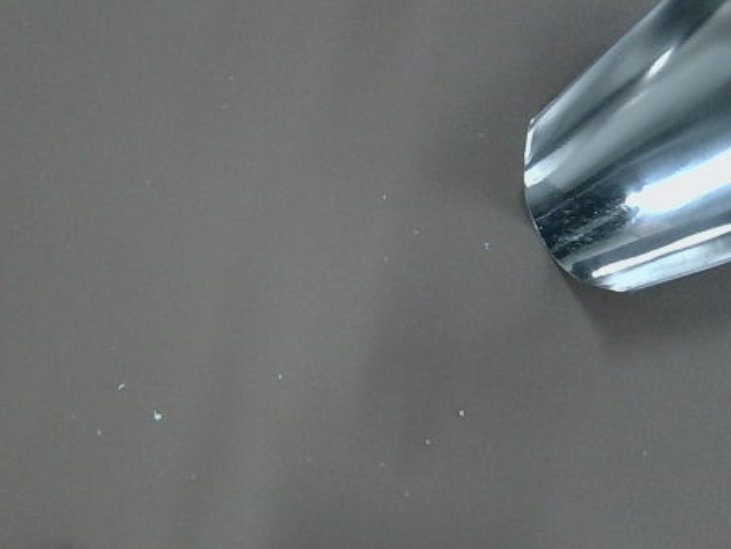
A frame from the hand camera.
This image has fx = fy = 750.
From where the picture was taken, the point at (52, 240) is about 32 centimetres away.
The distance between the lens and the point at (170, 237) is 31 centimetres.
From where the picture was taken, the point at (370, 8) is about 30 centimetres away.
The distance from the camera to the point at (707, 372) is 25 centimetres.
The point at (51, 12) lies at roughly 34 centimetres from the camera.
